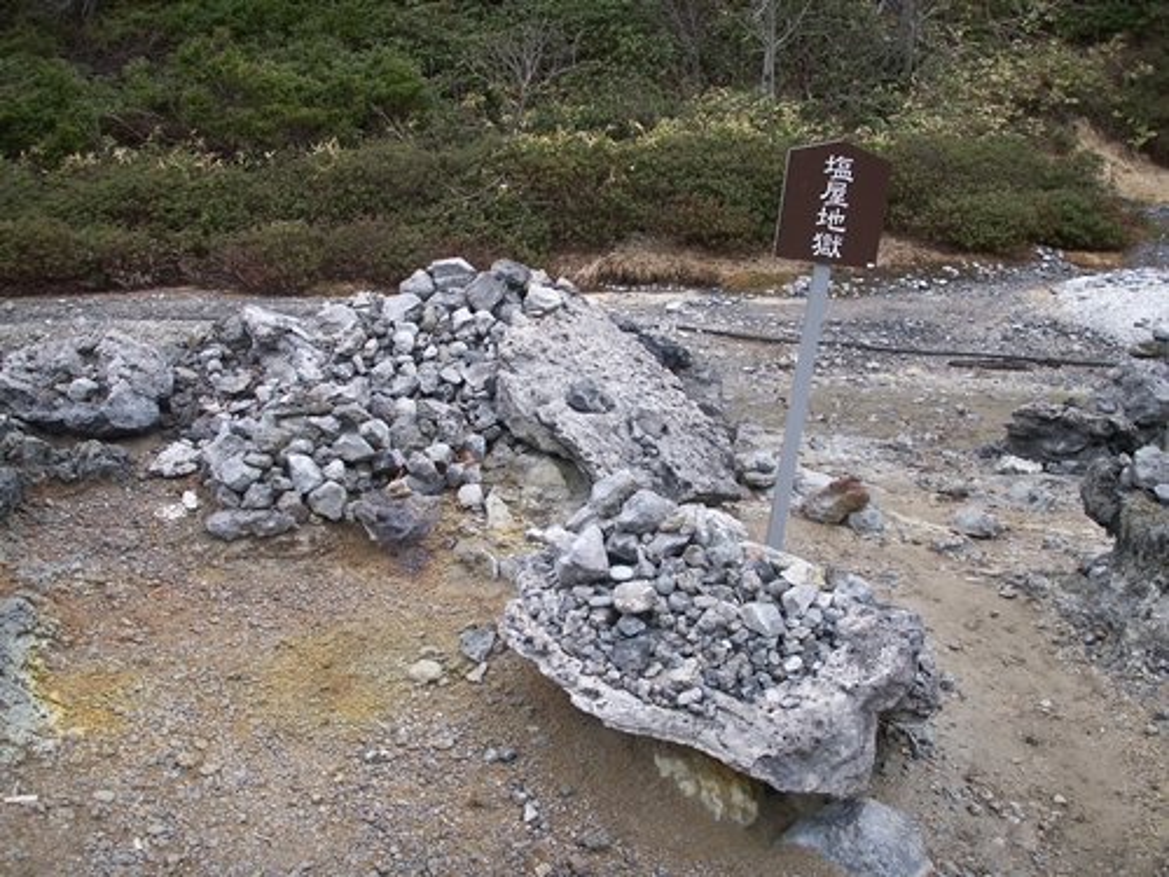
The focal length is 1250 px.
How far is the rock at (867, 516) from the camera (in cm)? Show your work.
Opposite edges: (846, 520), (884, 520)
Actual size ≈ 16.0 cm
Size in pixels = 884 - 846 = 38 px
Distance = focal length · actual size / size in pixels = 1250 · 16.0 / 38 = 526.3 cm
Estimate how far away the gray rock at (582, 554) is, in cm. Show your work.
Opposite edges: (591, 523), (591, 583)
Actual size ≈ 18.6 cm
Size in pixels = 583 - 523 = 60 px
Distance = focal length · actual size / size in pixels = 1250 · 18.6 / 60 = 387.5 cm
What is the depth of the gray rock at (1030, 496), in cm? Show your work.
Opposite edges: (1007, 488), (1053, 505)
Actual size ≈ 23.5 cm
Size in pixels = √((1053 - 1007)² + (505 - 488)²) = 49 px
Distance = focal length · actual size / size in pixels = 1250 · 23.5 / 49 = 599.5 cm
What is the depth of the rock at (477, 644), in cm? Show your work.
Opposite edges: (478, 625), (478, 664)
Actual size ≈ 11.9 cm
Size in pixels = 664 - 625 = 39 px
Distance = focal length · actual size / size in pixels = 1250 · 11.9 / 39 = 381.4 cm
